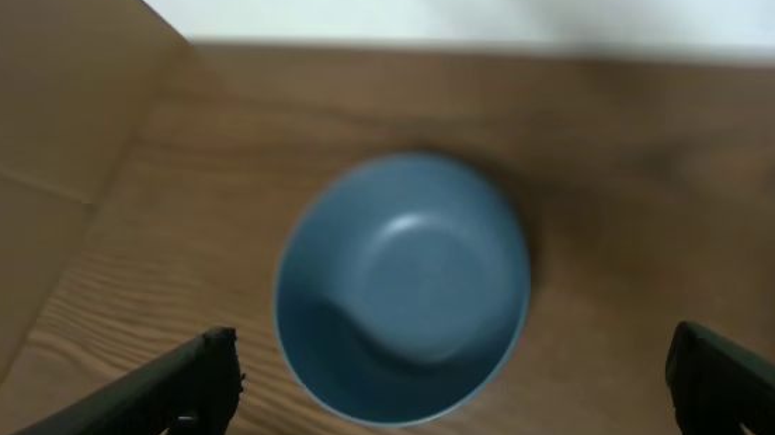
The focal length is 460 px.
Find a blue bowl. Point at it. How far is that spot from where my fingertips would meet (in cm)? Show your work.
Where the fingertips would meet: pixel (439, 349), depth ≈ 9.5 cm
Blue bowl: pixel (402, 284), depth ≈ 34.5 cm
Forward = object depth − fingertip depth = 34.5 − 9.5 = 25.0 cm
Right of the fingertips ≈ -3.1 cm
Down from the fingertips ≈ 3.9 cm
Total distance = √(forward² + right² + down²) = √(25.0² + (-3.1)² + 3.9²) = 25.5 cm
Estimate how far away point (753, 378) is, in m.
0.071
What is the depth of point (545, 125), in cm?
36.8
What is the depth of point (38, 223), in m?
0.417
